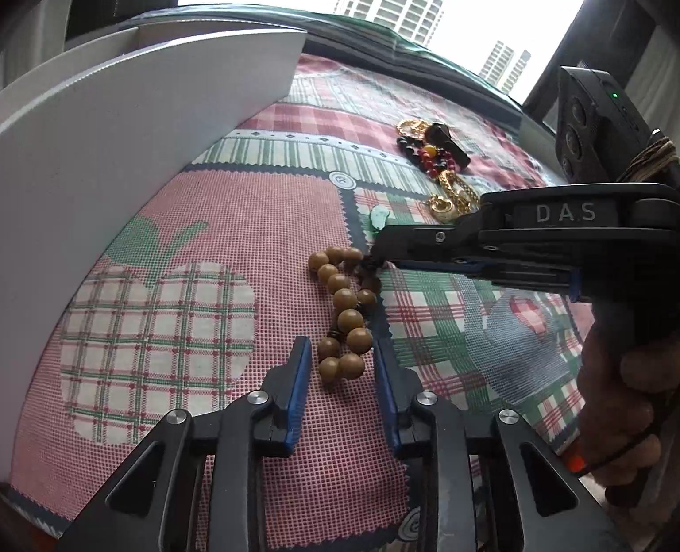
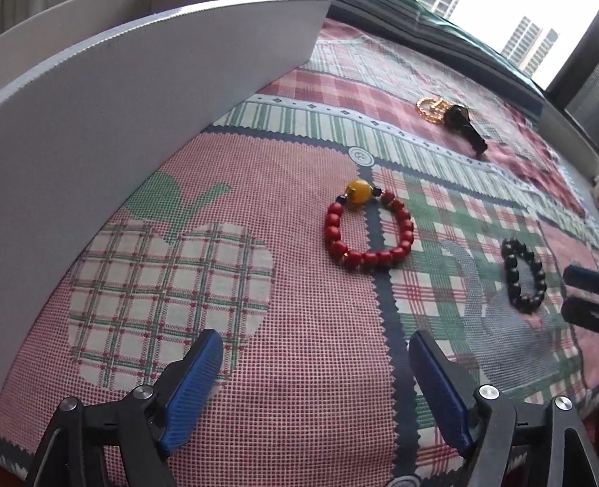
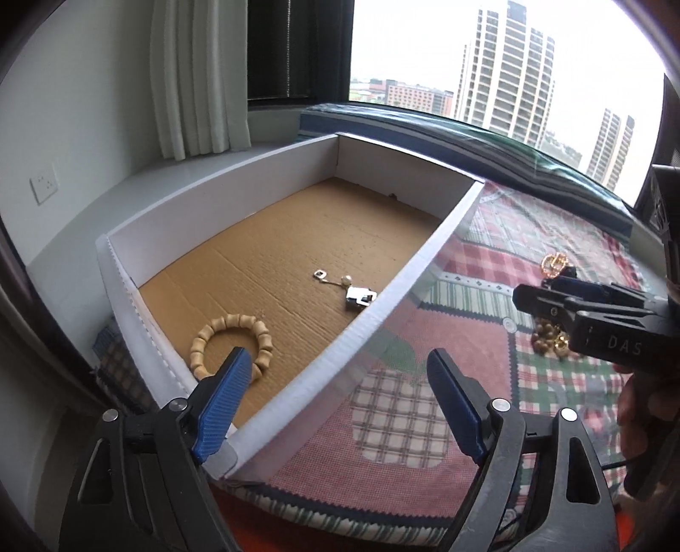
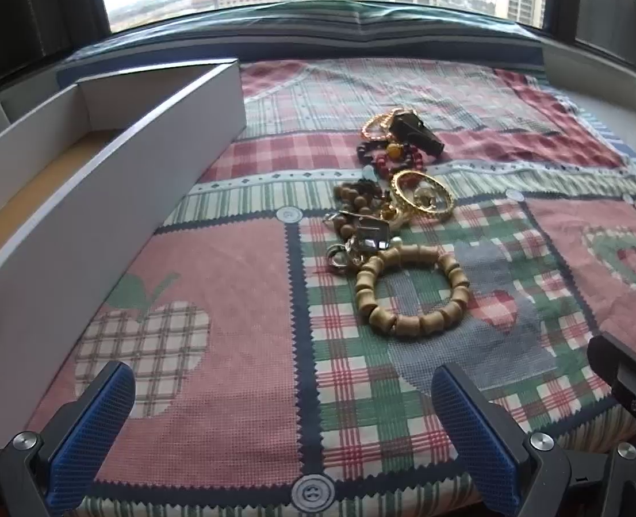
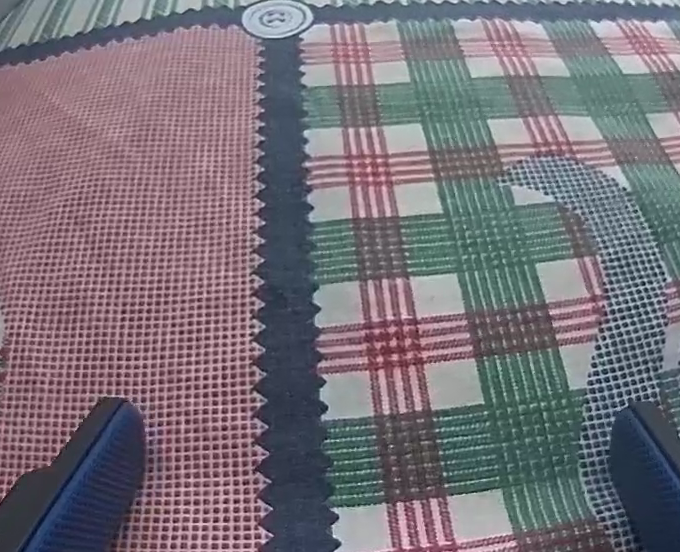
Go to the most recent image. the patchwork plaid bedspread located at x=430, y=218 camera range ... 146 millimetres
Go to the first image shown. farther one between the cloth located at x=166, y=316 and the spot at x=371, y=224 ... the spot at x=371, y=224
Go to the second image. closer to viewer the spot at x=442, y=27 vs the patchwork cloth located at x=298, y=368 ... the patchwork cloth located at x=298, y=368
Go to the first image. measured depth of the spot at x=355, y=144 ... 262 millimetres
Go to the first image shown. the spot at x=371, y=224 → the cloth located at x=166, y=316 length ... 147 millimetres
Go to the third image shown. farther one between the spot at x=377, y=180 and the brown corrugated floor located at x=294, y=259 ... the spot at x=377, y=180
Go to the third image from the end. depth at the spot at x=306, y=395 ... 128 millimetres
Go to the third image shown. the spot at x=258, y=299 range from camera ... 297 millimetres
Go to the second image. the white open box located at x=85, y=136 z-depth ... 95 millimetres
